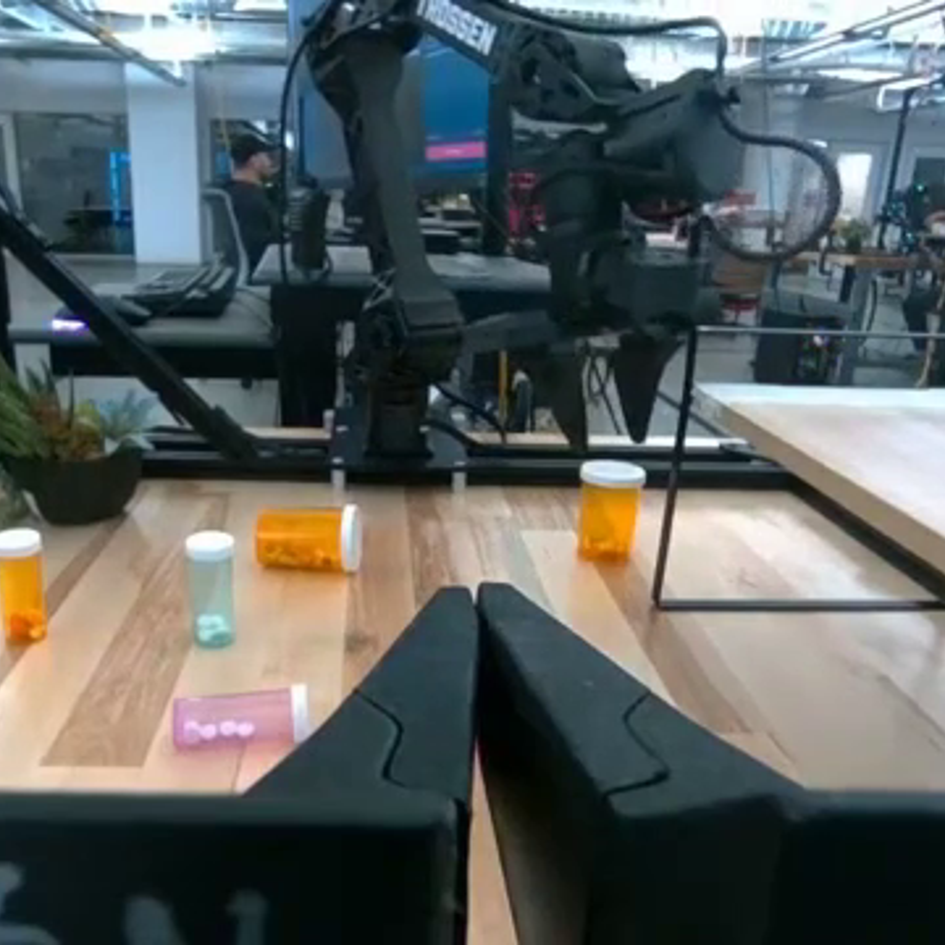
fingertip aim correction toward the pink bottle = Left 8.3 cm, then down 20.9 cm
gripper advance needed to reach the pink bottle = 26.3 cm
